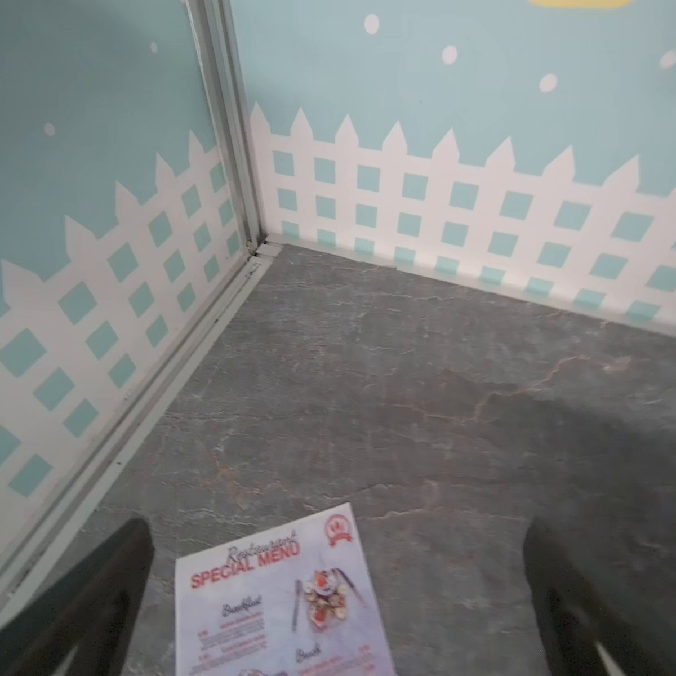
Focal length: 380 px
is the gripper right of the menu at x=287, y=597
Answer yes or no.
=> Yes
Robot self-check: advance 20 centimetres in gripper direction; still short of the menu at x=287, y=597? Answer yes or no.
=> No
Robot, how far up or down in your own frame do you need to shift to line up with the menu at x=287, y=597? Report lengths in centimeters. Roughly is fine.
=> down by 20
